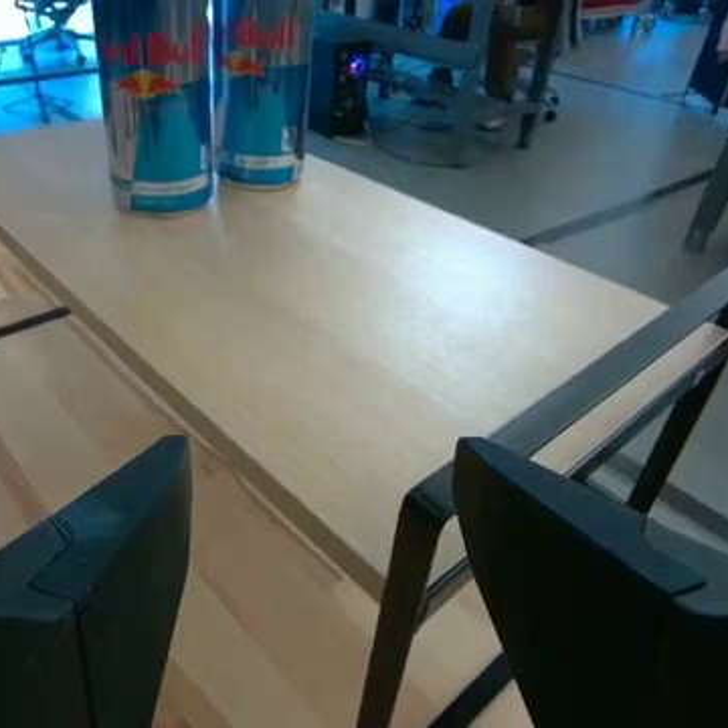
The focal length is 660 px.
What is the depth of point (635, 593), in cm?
6.3
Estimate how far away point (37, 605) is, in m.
0.058
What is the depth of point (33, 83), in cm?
380.4
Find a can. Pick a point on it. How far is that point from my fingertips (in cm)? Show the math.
Where the fingertips would meet: at (340, 475), depth ≈ 10.9 cm
Can: at (152, 31), depth ≈ 28.8 cm
Forward = object depth - fingertip depth = 28.8 - 10.9 = 17.9 cm
Right of the fingertips ≈ -6.5 cm
Down from the fingertips ≈ -16.4 cm
Straight-line distance = √(forward² + right² + down²) = √(17.9² + (-6.5)² + (-16.4)²) = 25.1 cm
